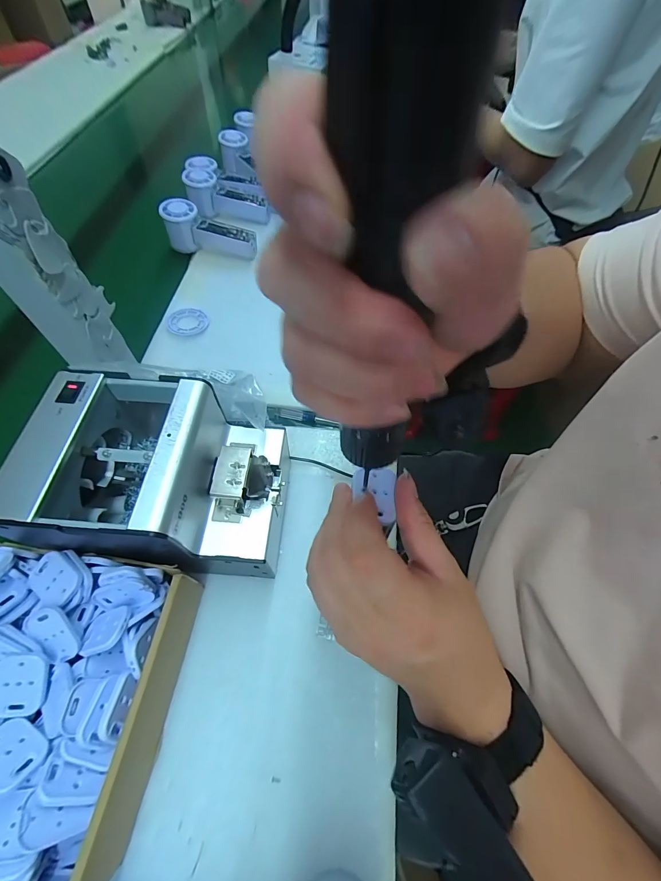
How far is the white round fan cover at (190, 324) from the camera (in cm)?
50.7
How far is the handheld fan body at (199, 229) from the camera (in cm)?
58.7
